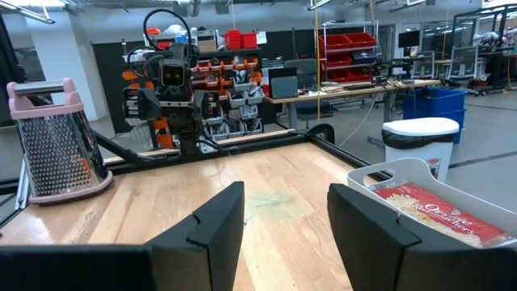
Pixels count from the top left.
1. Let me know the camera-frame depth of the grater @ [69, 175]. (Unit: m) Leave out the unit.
0.556
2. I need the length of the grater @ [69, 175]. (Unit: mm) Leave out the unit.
248
